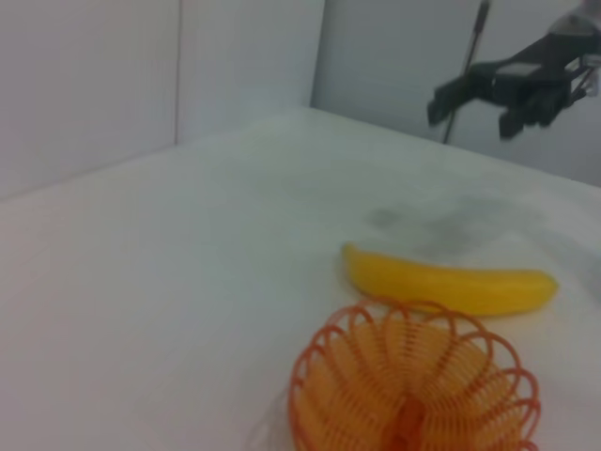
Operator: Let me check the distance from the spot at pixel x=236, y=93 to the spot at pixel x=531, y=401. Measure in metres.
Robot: Roughly 0.577m in a straight line.
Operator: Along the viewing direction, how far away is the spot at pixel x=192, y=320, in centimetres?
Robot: Roughly 40.7cm.
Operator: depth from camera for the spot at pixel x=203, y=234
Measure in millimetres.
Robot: It's roughly 523mm from the lens.
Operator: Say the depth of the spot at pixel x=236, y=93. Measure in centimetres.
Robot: That's 78.0cm.
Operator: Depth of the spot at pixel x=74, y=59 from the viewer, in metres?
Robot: I'd say 0.529m.
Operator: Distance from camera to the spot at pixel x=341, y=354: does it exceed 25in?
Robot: no
